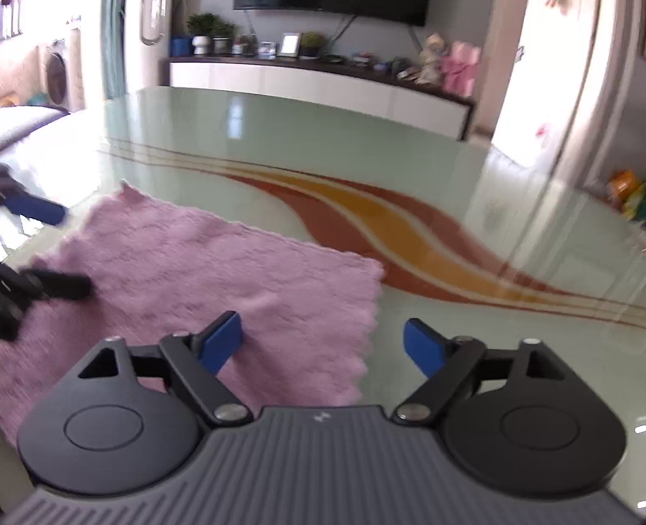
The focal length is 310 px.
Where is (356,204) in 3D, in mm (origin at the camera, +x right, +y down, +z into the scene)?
(27, -47, 248)

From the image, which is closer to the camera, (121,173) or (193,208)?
(193,208)

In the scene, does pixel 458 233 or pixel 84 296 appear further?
pixel 458 233

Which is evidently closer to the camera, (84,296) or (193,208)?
(84,296)

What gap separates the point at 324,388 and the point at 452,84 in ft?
5.510

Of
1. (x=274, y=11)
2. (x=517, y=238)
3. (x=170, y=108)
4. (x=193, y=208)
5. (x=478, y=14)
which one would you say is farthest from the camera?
(x=274, y=11)

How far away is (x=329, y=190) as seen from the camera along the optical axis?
10.26 inches

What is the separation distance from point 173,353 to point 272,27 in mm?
2133

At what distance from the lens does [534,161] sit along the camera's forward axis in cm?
185.8

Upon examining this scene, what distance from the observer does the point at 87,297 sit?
0.141 metres

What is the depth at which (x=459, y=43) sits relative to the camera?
1.203 meters

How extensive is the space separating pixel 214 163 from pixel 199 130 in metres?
0.110

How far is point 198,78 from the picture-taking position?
1.596 metres

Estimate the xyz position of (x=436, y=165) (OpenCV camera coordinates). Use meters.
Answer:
(0.135, -0.115, 0.342)

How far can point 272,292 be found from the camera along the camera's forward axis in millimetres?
162

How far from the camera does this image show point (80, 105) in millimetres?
1731

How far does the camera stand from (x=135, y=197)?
0.704 feet

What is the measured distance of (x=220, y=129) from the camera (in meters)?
0.354

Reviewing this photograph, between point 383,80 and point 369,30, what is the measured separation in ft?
1.450

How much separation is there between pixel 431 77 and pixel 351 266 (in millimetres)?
1634

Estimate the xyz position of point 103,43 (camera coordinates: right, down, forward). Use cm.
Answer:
(-159.3, -154.9, 138.2)

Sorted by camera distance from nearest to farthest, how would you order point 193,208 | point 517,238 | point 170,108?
point 193,208, point 517,238, point 170,108

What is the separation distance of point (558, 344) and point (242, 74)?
1.867m
